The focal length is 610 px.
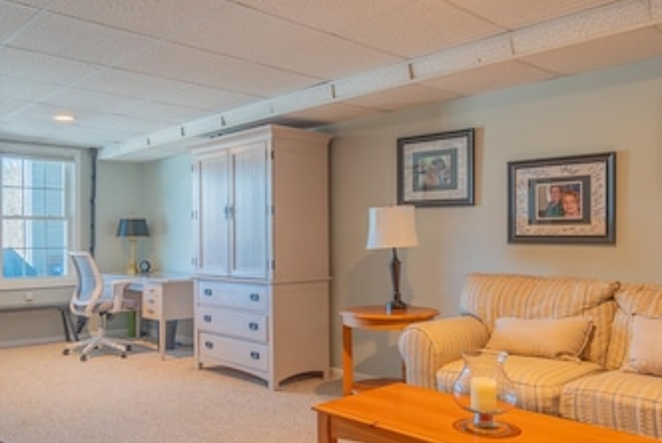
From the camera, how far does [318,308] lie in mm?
4876

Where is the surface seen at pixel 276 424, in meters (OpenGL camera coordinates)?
(-0.34, -1.24, -3.58)

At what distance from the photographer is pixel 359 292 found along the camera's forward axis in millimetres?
4798

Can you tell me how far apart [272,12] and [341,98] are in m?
1.30

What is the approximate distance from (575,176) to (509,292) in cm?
77

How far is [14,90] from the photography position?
419 cm

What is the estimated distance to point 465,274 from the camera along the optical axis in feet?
13.8

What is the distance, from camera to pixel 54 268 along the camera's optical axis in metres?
6.50

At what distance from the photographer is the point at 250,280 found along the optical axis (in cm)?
470

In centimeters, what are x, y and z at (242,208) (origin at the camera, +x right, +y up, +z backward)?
(-72, 9, -483)

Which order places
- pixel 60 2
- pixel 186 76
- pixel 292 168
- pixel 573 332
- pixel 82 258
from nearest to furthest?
pixel 60 2
pixel 573 332
pixel 186 76
pixel 292 168
pixel 82 258

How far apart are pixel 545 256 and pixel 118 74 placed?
2.89 meters

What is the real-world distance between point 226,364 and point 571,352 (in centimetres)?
270

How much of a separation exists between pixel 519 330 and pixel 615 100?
4.59ft

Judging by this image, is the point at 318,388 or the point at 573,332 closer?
the point at 573,332

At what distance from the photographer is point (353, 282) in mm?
4856

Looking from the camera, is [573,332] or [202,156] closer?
[573,332]

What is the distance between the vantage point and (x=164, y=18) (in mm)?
2967

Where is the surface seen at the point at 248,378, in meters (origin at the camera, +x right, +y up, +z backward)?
(-0.68, -1.29, -4.83)

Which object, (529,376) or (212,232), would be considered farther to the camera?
(212,232)

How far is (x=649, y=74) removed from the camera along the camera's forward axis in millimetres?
3533

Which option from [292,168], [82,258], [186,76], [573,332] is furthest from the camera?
[82,258]

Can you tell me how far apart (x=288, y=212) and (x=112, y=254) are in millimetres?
3169
